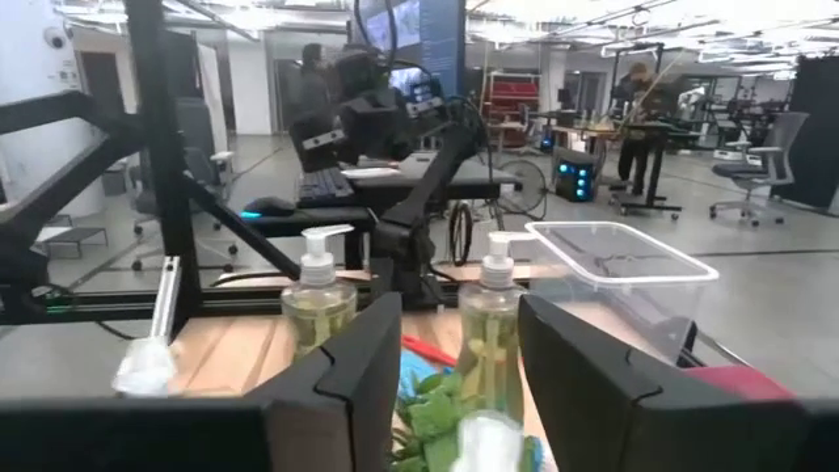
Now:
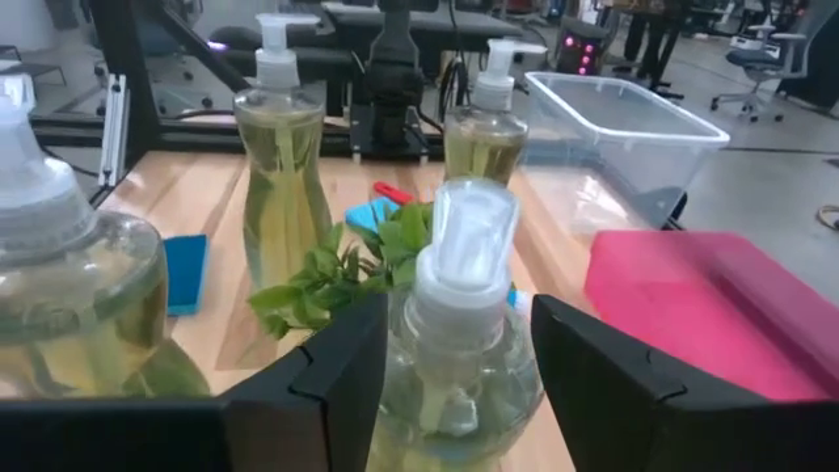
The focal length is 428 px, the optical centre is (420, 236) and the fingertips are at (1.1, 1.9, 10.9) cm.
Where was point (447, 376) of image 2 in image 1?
out of view
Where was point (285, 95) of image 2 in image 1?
[324, 290]
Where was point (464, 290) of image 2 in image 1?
out of view
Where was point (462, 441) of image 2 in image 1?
out of view
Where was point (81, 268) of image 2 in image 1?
out of view
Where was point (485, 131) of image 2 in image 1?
[494, 308]
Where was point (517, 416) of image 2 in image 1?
out of view
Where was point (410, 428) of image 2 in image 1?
out of view
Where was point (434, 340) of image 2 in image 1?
out of view
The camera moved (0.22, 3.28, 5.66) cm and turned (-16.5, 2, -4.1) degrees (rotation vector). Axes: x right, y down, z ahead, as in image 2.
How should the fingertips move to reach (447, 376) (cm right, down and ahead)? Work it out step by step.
In image 1: out of view, so can't triangulate
Depth ≈ 12.2 cm
Right of the camera = (x - centre x) * depth / focal length = (447 - 420) * 12.2 / 428 = 0.8 cm
Down from the camera = (y - centre y) * depth / focal length = (376 - 236) * 12.2 / 428 = 4.0 cm
From the fingertips = (right, down, depth) - fingertips = (0.8, 4.0, 12.2) - (1.1, 1.9, 10.9) = (-0.3, 2.1, 1.3) cm
Between the fingers? no
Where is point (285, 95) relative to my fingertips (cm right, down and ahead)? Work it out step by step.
In image 1: (324, 290)
Lens distortion: small
Without the rotation = (324, 290) rotated by (16.5, -2, 4.1) degrees = (308, 158)
Parallax in y = 158 - 95 = 63 px
Pixels from centre = 158 - 236 = -78 px
Depth = (focal length * move down - pixels from centre * move ahead) / parallax = (428 * 3.28 - (-78) * 5.66) / 63 = (1403.84 - (-441.48)) / 63 = 1845.32 / 63 = 29.3 cm
Right of the camera = (x - centre x) * depth / focal length = (285 - 420) * 29.3 / 428 = -9.2 cm
Down from the camera = (y - centre y) * depth / focal length = (95 - 236) * 29.3 / 428 = -9.7 cm
From the fingertips = (right, down, depth) - fingertips = (-9.2, -9.7, 29.3) - (1.1, 1.9, 10.9) = (-10.3, -11.6, 18.4) cm
Between the fingers? no
